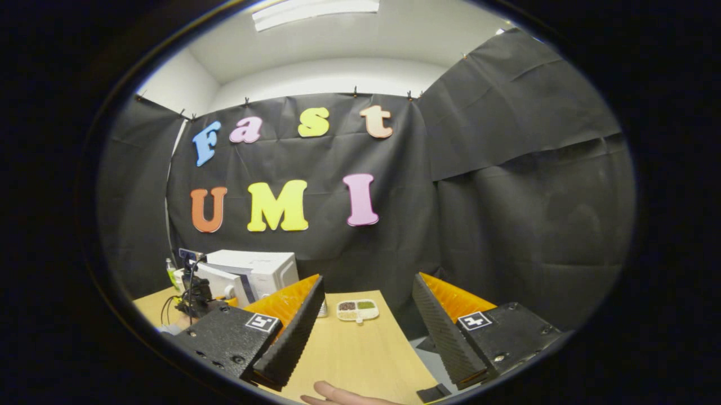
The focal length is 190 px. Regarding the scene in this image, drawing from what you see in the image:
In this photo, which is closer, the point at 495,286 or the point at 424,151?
the point at 495,286

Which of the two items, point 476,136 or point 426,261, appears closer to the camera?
point 476,136

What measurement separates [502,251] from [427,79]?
174.0cm

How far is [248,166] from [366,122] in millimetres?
784

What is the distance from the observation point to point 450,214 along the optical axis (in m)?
0.88

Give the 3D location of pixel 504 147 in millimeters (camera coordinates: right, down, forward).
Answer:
(560, -266, 515)

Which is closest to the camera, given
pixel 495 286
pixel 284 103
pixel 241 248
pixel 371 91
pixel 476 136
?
pixel 495 286

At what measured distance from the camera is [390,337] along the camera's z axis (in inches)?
16.29

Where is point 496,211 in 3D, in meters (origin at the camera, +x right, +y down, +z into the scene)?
(0.543, 0.023, 0.590)

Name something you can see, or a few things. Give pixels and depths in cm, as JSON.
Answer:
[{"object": "microwave", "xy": [265, 270], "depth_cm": 50.0}]

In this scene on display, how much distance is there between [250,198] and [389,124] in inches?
38.86

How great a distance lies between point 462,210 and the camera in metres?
0.79

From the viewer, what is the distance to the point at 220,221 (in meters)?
0.80

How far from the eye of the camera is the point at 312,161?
96.2 centimetres

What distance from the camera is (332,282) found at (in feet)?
2.92

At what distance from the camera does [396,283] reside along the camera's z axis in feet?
3.03

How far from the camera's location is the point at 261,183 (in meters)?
0.88

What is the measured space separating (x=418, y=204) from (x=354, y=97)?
37.76 inches
